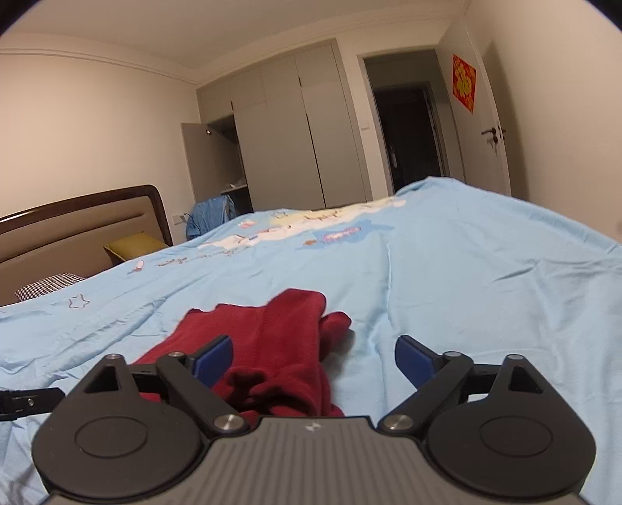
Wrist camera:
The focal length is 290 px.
shallower of the surface at (484, 182) and the surface at (395, 338) = surface at (395, 338)
camera-to-surface at (387, 202) distance (metres) = 1.29
range to the surface at (289, 88) (metres) = 2.62
the surface at (253, 442) distance from lens (metres) = 0.05
the surface at (485, 124) camera depth (metres) = 1.74
